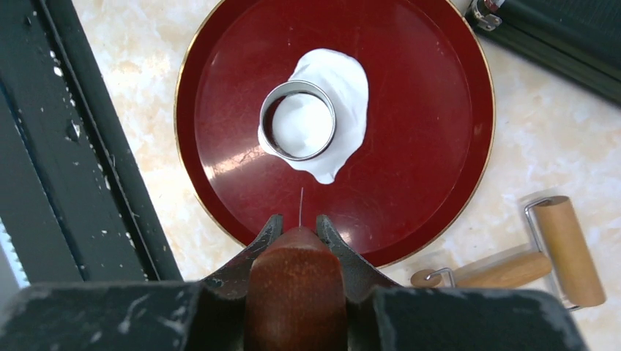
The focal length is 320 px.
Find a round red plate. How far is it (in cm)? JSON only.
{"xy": [398, 195], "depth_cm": 32.1}
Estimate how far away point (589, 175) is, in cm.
32.2
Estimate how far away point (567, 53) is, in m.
0.27
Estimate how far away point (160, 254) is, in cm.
33.6
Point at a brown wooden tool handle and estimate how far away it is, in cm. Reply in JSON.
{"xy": [557, 221], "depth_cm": 29.7}
